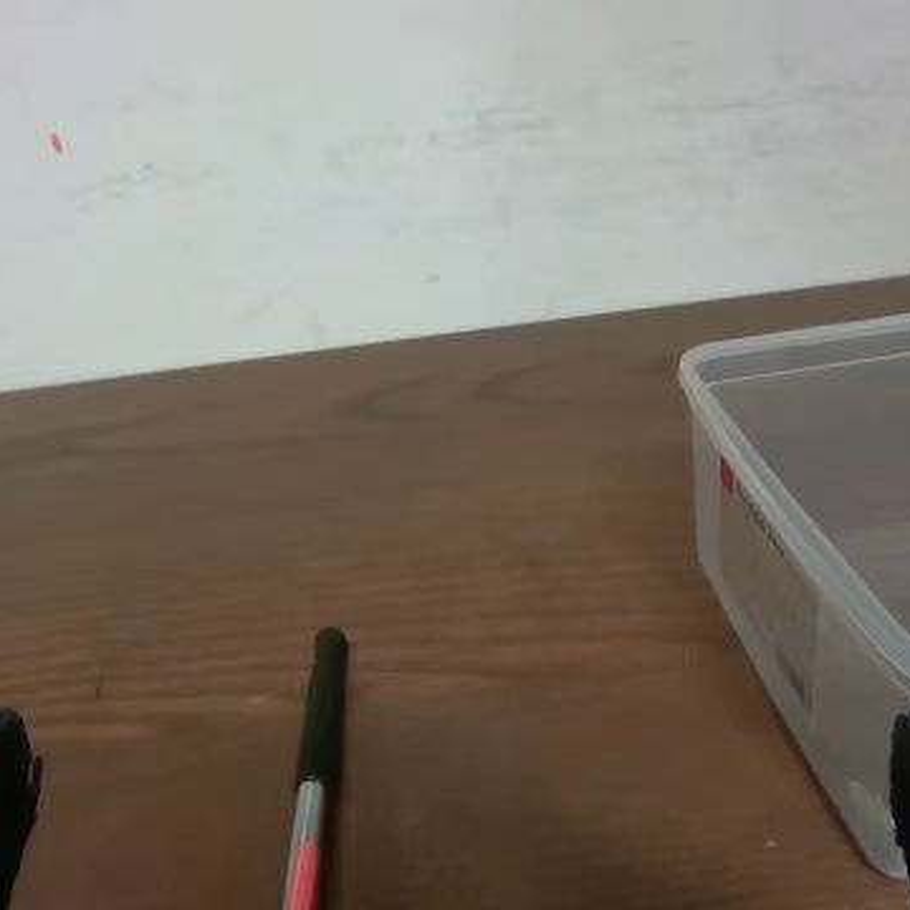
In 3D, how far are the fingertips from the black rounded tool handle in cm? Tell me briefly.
That's about 23.1 cm.
